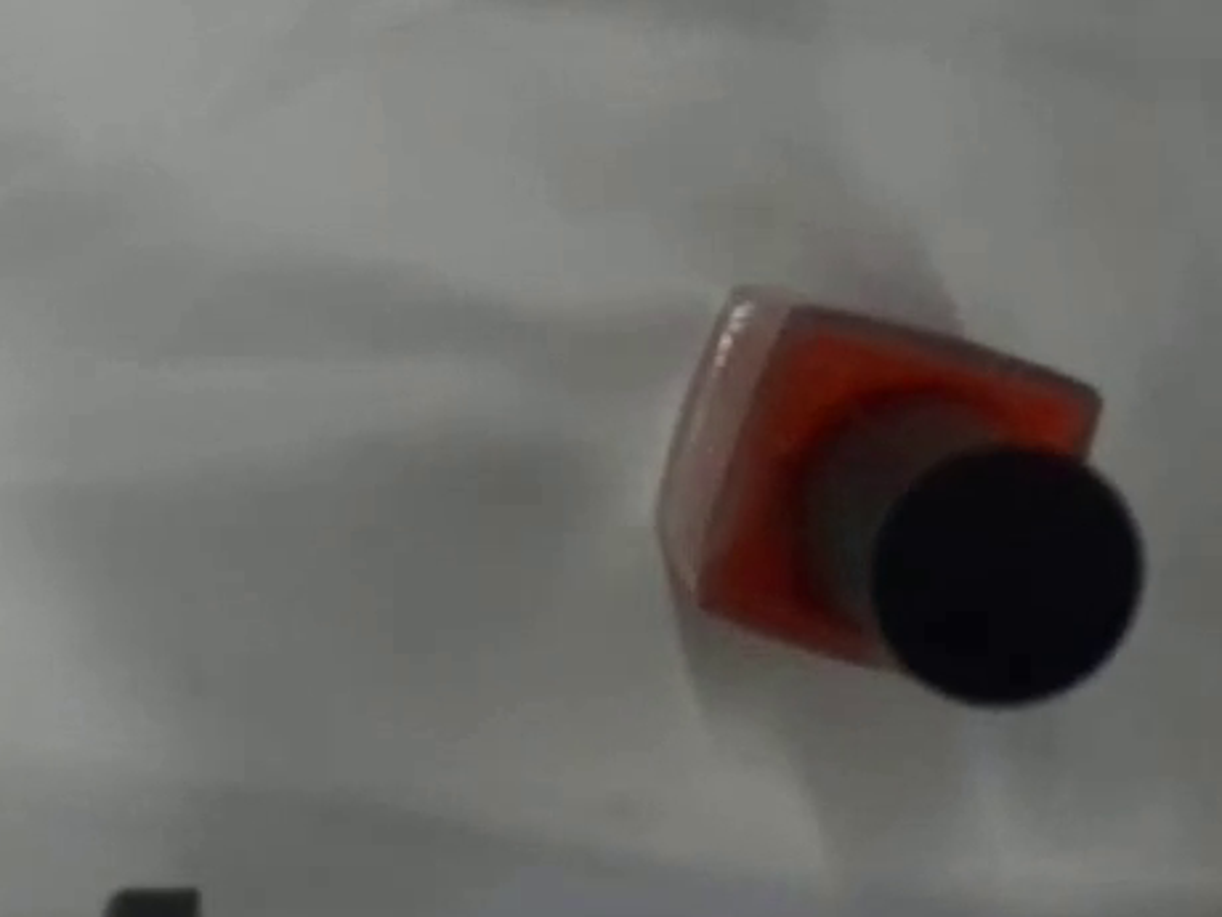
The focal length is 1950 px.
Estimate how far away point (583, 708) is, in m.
0.21
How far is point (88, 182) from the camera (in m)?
0.20
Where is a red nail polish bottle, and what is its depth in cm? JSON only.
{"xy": [899, 524], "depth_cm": 12.5}
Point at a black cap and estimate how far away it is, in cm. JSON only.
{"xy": [1005, 546], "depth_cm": 12.3}
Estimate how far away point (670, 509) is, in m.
0.19
